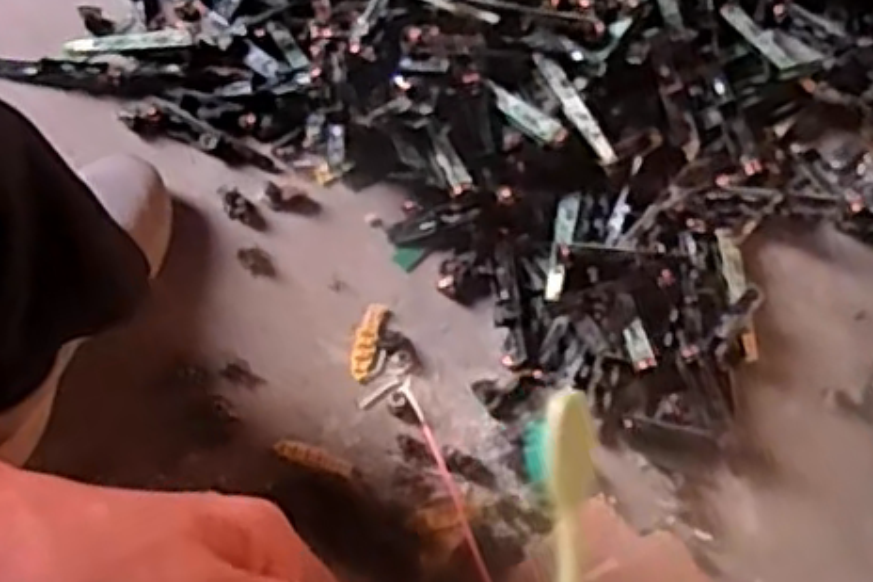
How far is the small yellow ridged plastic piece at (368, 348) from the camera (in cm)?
85.2
